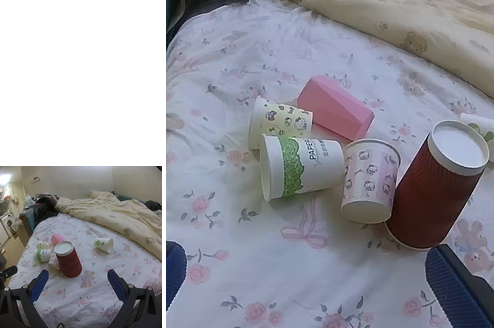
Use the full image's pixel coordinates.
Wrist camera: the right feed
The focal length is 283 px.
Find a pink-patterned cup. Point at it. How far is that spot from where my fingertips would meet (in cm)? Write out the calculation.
Where the fingertips would meet: at (304, 238), depth ≈ 13.1 cm
Pink-patterned cup: at (367, 182), depth ≈ 27.3 cm
Ahead = object depth - fingertip depth = 27.3 - 13.1 = 14.2 cm
Right of the fingertips ≈ 6.1 cm
Down from the fingertips ≈ -1.7 cm
Total distance = sqrt(ahead^2 + right^2 + down^2) = sqrt(14.2^2 + 6.1^2 + (-1.7)^2) = 15.5 cm
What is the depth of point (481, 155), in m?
0.212
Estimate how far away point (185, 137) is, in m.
0.347
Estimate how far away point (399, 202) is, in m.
0.272
